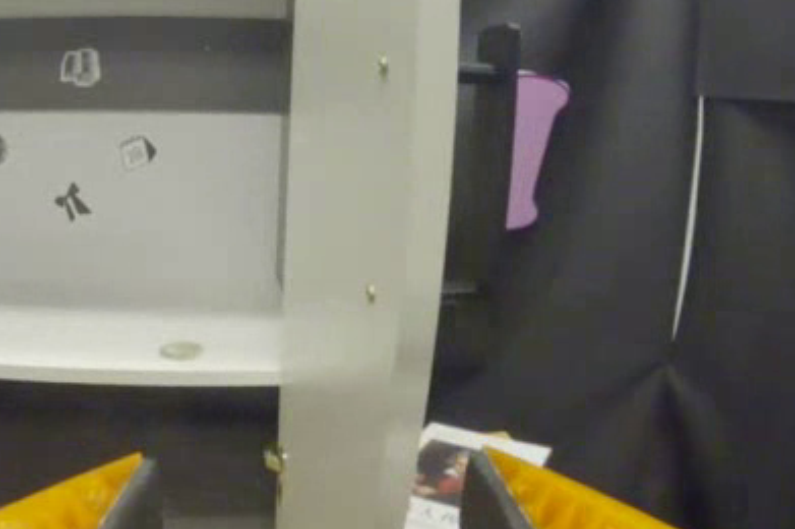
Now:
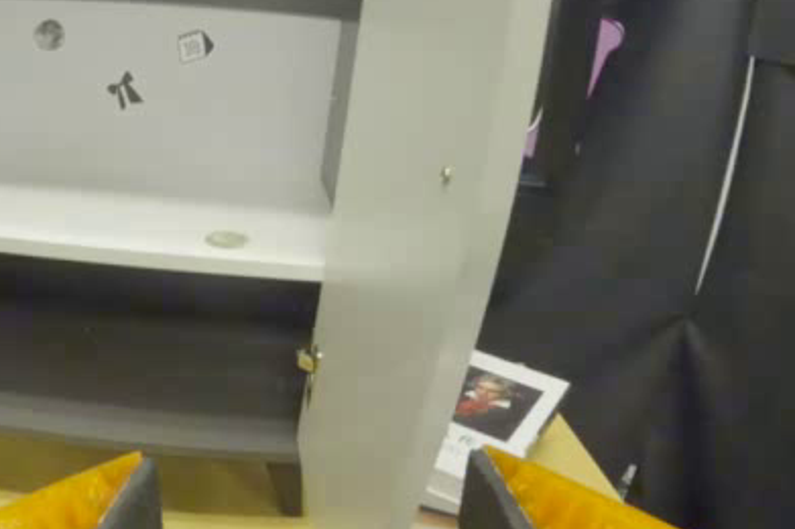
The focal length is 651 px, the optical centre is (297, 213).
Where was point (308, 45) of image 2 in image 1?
[248, 144]
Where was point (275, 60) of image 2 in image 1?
[217, 161]
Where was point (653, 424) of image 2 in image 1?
[646, 471]
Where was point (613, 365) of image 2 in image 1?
[599, 416]
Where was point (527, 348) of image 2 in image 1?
[507, 416]
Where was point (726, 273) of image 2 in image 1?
[701, 314]
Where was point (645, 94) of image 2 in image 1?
[597, 149]
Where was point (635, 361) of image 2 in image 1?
[620, 410]
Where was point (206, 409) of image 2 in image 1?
[185, 511]
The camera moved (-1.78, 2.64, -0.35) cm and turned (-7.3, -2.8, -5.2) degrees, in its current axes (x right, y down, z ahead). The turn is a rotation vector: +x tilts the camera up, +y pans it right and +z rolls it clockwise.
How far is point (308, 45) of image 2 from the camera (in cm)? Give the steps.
Match in image 1: (248, 144)
Lens distortion: too large to triangulate
Estimated depth ≈ 63.9 cm
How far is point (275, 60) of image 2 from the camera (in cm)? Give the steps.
Match in image 1: (217, 161)
Lens distortion: too large to triangulate
Estimated depth ≈ 64.3 cm
